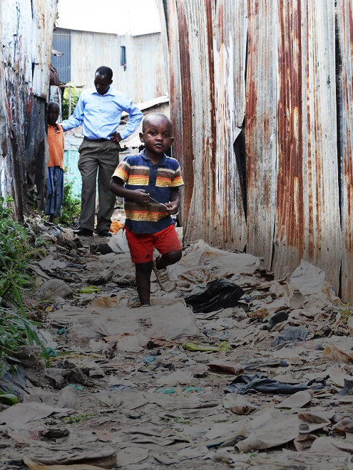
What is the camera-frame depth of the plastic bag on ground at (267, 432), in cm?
236.9
